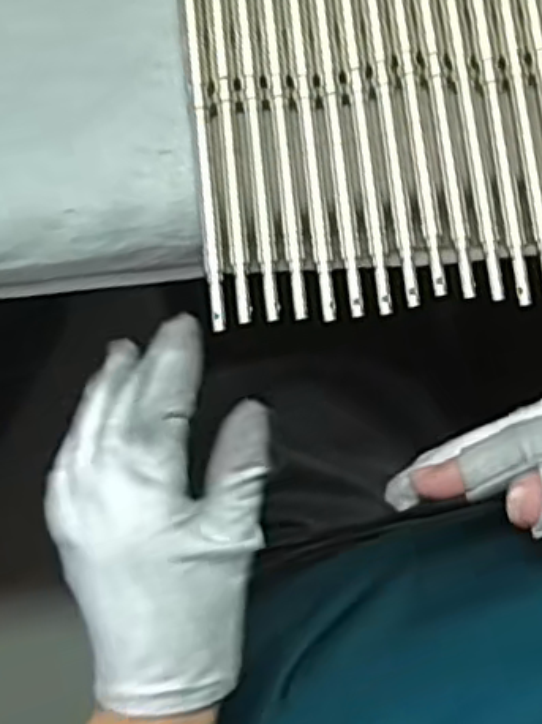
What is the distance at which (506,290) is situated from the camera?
1.070 feet

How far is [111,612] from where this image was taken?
37.9cm

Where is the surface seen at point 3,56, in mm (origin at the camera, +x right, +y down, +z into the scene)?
(-105, -121, 375)

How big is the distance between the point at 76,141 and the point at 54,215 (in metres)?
0.03

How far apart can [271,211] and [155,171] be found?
48 mm

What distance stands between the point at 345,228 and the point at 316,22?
84mm

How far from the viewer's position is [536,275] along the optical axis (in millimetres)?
326

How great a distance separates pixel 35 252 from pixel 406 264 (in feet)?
0.45

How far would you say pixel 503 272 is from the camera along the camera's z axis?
0.33 m

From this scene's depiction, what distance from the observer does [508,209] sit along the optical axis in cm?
33.1

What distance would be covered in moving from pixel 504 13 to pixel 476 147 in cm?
5.6

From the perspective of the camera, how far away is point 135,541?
0.37 m

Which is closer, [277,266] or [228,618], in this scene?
[277,266]

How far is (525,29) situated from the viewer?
1.122 feet

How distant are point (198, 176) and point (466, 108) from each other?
0.337 feet

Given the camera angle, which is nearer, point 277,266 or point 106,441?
point 277,266

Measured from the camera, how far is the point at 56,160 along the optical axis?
0.36 metres

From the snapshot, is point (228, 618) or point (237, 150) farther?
point (228, 618)

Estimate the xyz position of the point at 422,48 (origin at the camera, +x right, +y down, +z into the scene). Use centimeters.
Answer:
(5.7, -11.8, 34.6)

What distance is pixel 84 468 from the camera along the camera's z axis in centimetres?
39.2

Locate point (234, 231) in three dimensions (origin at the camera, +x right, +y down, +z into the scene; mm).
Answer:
(-13, -47, 340)
